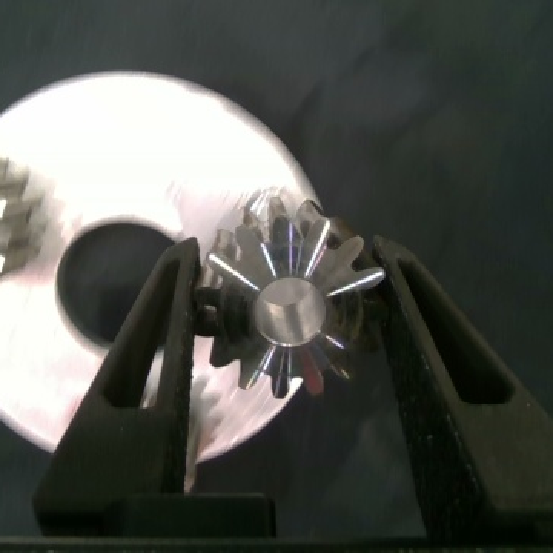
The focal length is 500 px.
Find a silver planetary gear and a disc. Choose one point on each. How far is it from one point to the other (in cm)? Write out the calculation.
Silver planetary gear: at (280, 291), depth ≈ 10.1 cm
Disc: at (143, 152), depth ≈ 15.8 cm
Difference in the image plane ≈ 5.7 cm
Depth difference = 15.8 − 10.1 = 5.7 cm
Distance = √(difference in the image plane² + depth difference²) = √(5.7² + 5.7²) = 8.1 cm
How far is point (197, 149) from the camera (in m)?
0.157
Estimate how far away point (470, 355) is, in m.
0.087
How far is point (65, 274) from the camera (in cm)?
17.4
